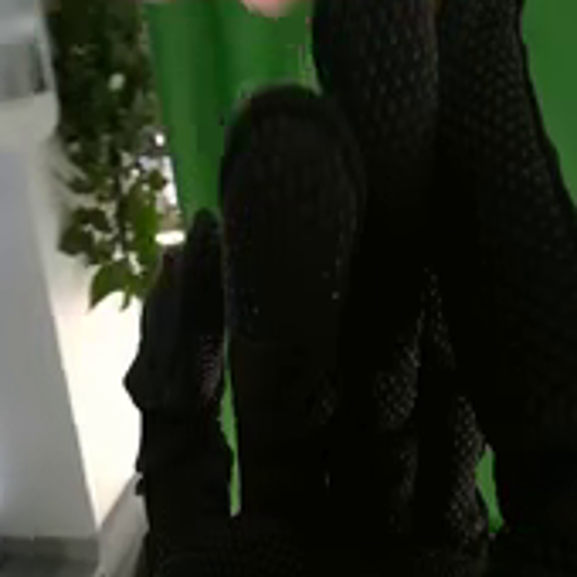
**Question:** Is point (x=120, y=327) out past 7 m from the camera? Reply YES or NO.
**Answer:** NO

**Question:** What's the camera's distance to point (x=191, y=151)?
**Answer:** Approximately 1.32 m.

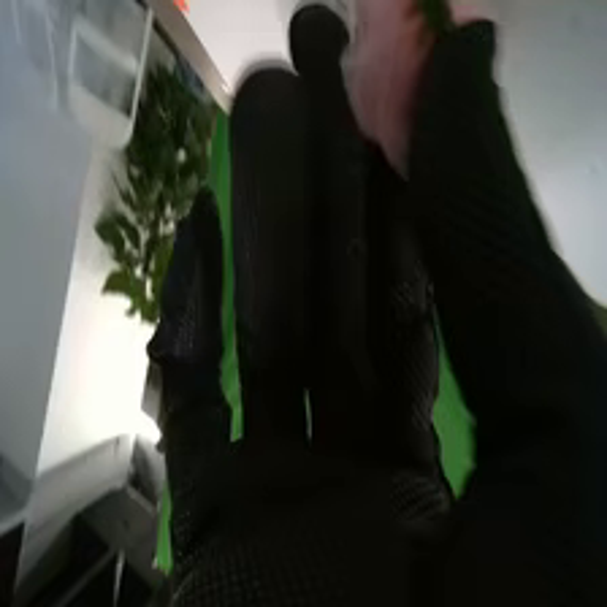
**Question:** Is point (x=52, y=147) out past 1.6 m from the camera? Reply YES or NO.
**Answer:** YES

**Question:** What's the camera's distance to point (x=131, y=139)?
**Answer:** Approximately 2.41 m.

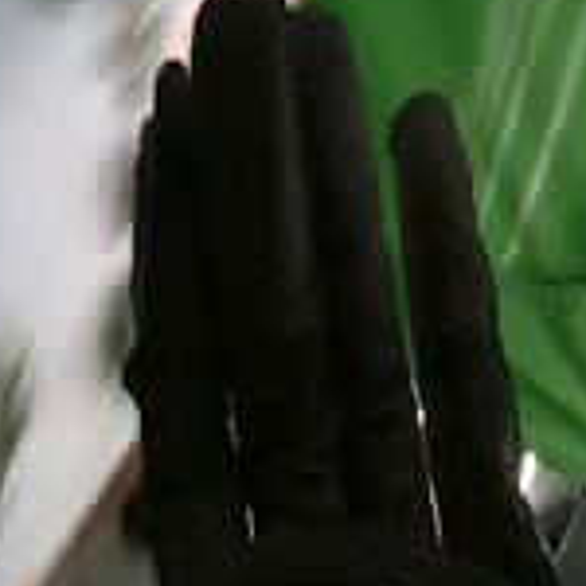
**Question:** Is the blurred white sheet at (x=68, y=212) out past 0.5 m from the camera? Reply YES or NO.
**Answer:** NO

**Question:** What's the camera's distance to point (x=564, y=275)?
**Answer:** Approximately 1.26 m.

